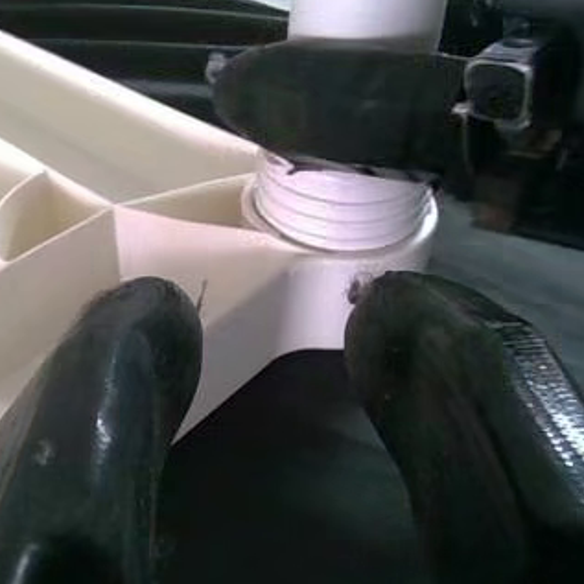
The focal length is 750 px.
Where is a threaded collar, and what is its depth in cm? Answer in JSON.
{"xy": [339, 199], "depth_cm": 18.0}
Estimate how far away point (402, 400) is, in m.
0.09
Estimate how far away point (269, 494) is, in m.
0.19
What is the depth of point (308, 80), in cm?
15.5
